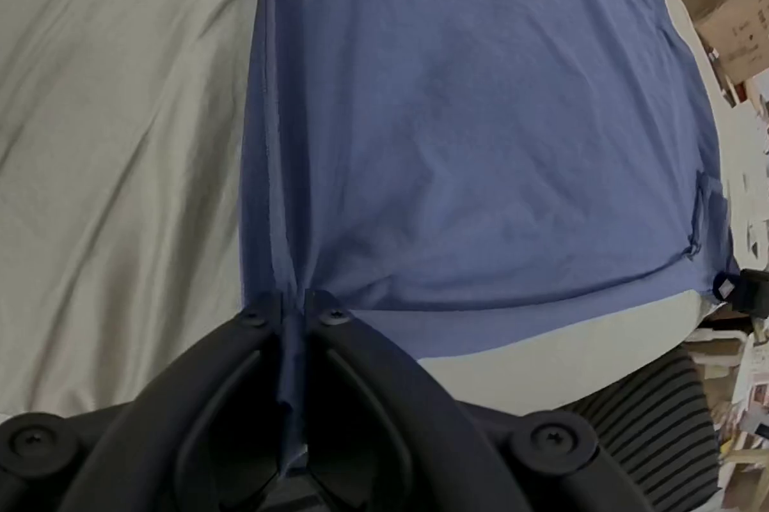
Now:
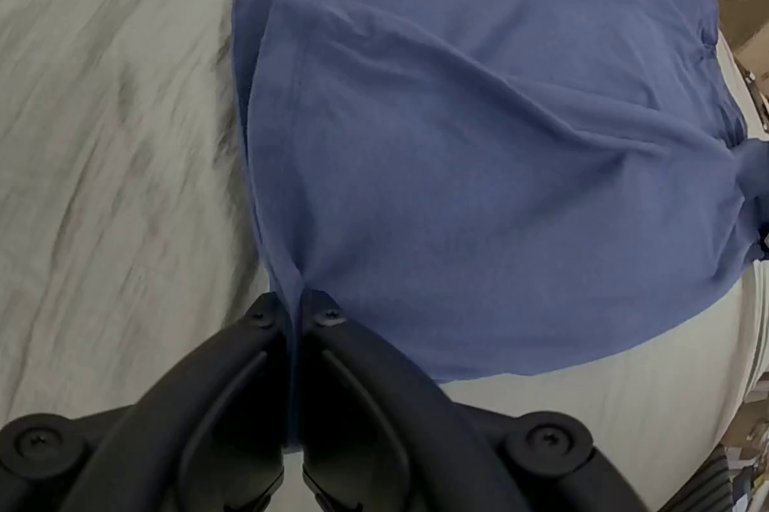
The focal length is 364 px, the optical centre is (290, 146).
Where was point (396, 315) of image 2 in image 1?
[356, 9]
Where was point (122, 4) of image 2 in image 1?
out of view
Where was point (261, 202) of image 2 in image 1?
out of view
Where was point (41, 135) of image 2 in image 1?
out of view
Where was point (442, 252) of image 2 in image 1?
out of view
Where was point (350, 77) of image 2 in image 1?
out of view
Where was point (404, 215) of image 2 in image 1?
out of view
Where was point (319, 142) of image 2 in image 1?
out of view
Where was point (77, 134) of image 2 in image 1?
out of view
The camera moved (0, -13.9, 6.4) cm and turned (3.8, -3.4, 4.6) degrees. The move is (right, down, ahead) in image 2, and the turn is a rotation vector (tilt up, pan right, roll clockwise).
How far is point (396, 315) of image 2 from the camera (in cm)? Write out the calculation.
Same point in image 1: (356, 9)
Lens distortion: too large to triangulate
Depth by eye: about 13.6 cm
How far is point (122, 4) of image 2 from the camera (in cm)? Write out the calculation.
Same point in image 1: out of view, so can't triangulate
Depth by eye: about 17.5 cm
